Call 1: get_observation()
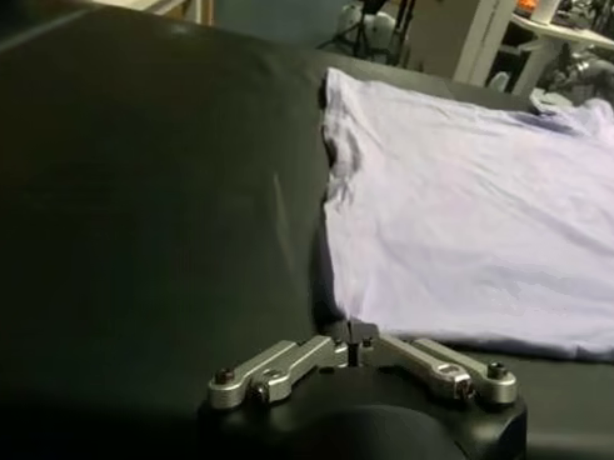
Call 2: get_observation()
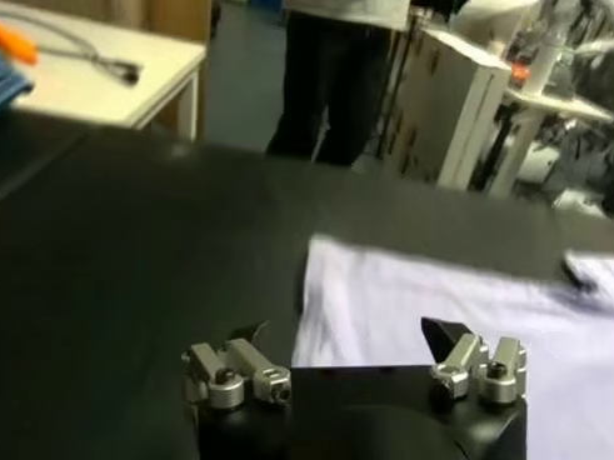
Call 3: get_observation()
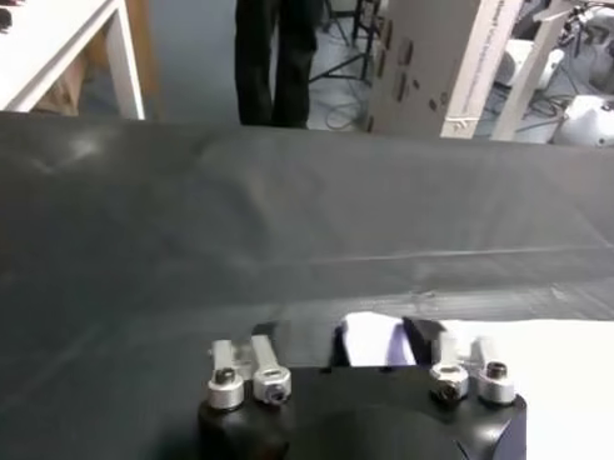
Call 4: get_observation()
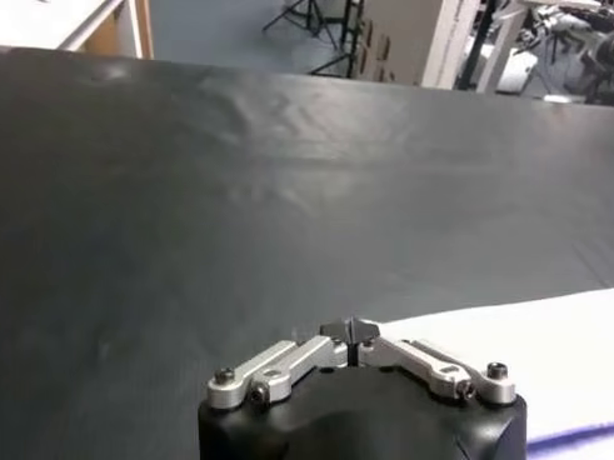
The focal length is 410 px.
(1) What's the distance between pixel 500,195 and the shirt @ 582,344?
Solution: 165 millimetres.
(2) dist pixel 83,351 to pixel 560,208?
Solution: 391 millimetres.
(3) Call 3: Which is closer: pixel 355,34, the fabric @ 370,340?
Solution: The fabric @ 370,340.
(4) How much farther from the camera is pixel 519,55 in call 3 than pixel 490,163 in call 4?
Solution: 1938 millimetres.
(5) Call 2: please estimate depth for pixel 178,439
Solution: 256 millimetres.
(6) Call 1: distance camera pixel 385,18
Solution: 3372 millimetres.
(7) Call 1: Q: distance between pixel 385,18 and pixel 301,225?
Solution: 3600 millimetres.
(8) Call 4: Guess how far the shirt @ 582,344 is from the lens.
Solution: 241 millimetres.
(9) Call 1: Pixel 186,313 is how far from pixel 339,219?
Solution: 129 millimetres.
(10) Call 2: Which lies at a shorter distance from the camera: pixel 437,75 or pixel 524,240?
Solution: Pixel 524,240.
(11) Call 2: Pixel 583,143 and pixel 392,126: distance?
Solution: 2922 millimetres.
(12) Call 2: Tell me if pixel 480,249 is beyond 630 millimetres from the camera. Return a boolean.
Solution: False
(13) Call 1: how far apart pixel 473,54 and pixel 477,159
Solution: 1005 millimetres.
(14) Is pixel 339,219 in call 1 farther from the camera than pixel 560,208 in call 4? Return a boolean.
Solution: False
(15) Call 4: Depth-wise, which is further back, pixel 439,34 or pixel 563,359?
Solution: Pixel 439,34.
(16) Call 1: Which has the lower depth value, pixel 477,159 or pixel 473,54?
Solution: Pixel 477,159.
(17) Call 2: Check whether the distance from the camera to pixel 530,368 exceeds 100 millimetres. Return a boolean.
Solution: True
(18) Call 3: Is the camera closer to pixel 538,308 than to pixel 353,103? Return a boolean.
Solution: True
